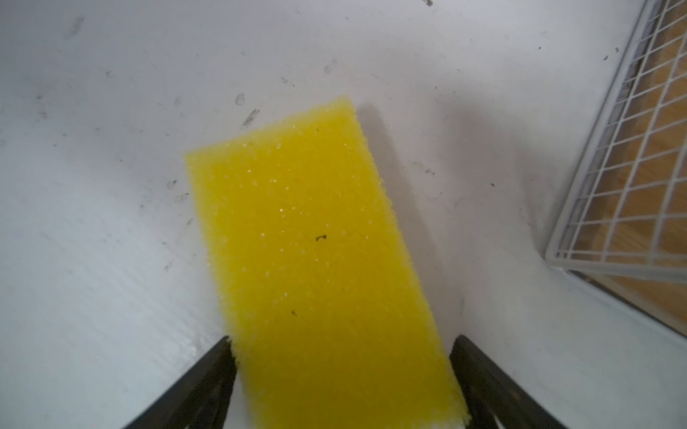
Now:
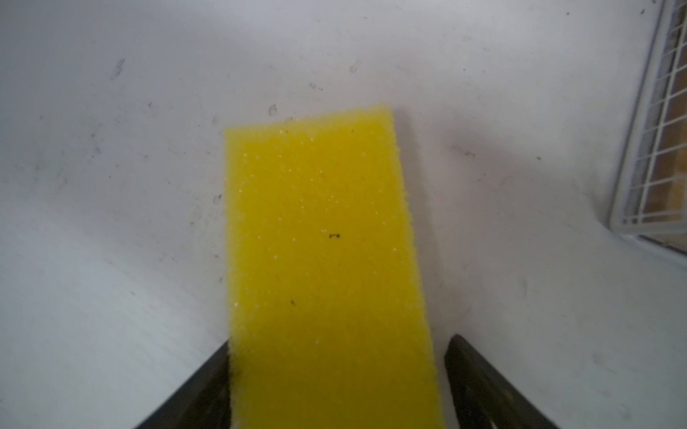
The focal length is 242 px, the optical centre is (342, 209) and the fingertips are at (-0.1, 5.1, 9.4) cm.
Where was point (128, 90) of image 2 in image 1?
[84, 53]
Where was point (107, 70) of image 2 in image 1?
[62, 28]
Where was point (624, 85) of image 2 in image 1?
[577, 127]
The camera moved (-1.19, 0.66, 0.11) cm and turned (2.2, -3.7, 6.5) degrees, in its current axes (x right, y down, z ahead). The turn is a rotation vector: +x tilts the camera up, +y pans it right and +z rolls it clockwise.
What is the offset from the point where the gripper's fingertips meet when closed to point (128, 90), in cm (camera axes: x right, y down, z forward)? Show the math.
Same point in image 1: (84, 53)
Lens distortion: small
Corrected for the turn = (84, 53) rotated by (-2.2, 3.7, -6.5) degrees = (106, 102)
Parallax in x = 106 - 128 = -22 px
Pixels from centre = 106 - 342 = -236 px
Depth = (focal length * move right - pixels from centre * move ahead) / parallax = (242 * (-1.19) - (-236) * 0.11) / (-22) = (-287.98 - (-25.96)) / (-22) = -262.02 / (-22) = 11.9 cm
Right of the camera ≈ -10.6 cm
Down from the camera ≈ -5.5 cm
Offset = (right, down, depth) - fingertips = (-10.6, -5.5, 11.9) - (-0.1, 5.1, 9.4) = (-10.5, -10.6, 2.5) cm
Between the fingers? no
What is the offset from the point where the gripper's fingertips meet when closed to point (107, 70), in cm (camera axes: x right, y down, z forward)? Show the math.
Same point in image 1: (62, 28)
Lens distortion: small
Corrected for the turn = (62, 28) rotated by (-2.2, 3.7, -6.5) degrees = (86, 82)
Parallax in x = 86 - 107 = -21 px
Pixels from centre = 86 - 342 = -256 px
Depth = (focal length * move right - pixels from centre * move ahead) / parallax = (242 * (-1.19) - (-256) * 0.11) / (-21) = (-287.98 - (-28.16)) / (-21) = -259.82 / (-21) = 12.4 cm
Right of the camera ≈ -12.1 cm
Down from the camera ≈ -6.7 cm
Offset = (right, down, depth) - fingertips = (-12.1, -6.7, 12.4) - (-0.1, 5.1, 9.4) = (-12.0, -11.8, 3.0) cm
Between the fingers? no
